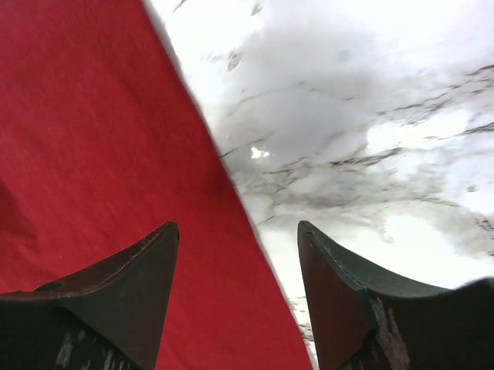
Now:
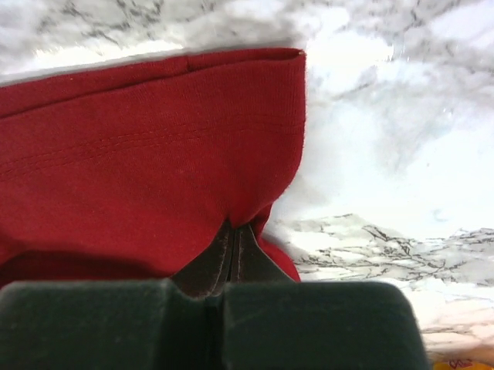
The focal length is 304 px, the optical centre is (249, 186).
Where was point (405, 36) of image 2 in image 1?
[280, 193]
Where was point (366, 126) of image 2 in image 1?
[285, 236]
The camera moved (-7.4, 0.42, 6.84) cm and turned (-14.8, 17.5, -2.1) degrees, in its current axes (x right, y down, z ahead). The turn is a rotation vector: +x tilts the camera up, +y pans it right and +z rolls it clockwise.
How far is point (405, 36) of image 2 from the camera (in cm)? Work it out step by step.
In image 1: (280, 193)
Lens distortion: small
With the camera's turn undone = (280, 193) rotated by (14.8, -17.5, 2.1) degrees = (186, 111)
Shift in x = 186 - 405 = -219 px
Pixels from centre = 186 - 249 = -63 px
Depth = (focal length × move right - pixels from centre × move ahead) / shift = (304 × (-7.4) - (-63) × 6.84) / (-219) = (-2249.6 - (-430.92)) / (-219) = -1818.68 / (-219) = 8.3 cm
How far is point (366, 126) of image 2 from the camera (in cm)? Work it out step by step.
In image 1: (285, 236)
Lens distortion: small
With the camera's turn undone = (285, 236) rotated by (14.8, -17.5, 2.1) degrees = (190, 156)
Shift in x = 190 - 366 = -176 px
Pixels from centre = 190 - 249 = -59 px
Depth = (focal length × move right - pixels from centre × move ahead) / shift = (304 × (-7.4) - (-59) × 6.84) / (-176) = (-2249.6 - (-403.56)) / (-176) = -1846.04 / (-176) = 10.5 cm
